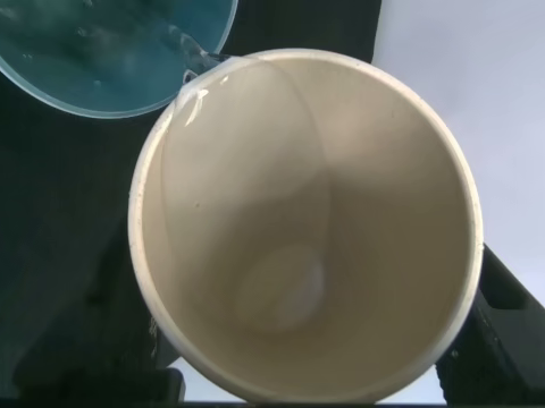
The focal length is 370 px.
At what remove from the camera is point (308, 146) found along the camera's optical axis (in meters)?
0.110

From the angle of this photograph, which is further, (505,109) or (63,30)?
(505,109)

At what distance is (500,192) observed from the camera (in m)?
0.422

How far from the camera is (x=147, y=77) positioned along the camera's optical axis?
130mm

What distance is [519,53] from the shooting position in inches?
14.38

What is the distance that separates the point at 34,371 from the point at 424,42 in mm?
404

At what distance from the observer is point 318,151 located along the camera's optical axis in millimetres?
111

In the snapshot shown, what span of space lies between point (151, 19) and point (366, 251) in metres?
0.118

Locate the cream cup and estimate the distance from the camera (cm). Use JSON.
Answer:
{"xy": [305, 215], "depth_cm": 12.5}

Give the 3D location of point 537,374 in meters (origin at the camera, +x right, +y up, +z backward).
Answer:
(0.047, -0.030, -0.065)

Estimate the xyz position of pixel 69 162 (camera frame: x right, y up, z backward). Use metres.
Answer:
(-0.117, 0.024, -0.209)

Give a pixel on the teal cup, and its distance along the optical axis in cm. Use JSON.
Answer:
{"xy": [95, 51], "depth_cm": 14.6}

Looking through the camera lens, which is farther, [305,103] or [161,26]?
[161,26]

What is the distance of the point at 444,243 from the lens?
85mm

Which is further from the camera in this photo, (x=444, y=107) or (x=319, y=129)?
(x=444, y=107)

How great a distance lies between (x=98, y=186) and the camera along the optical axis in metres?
0.229

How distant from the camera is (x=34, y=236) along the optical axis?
0.709 ft

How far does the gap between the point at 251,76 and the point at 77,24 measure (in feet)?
0.360

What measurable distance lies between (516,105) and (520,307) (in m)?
0.384
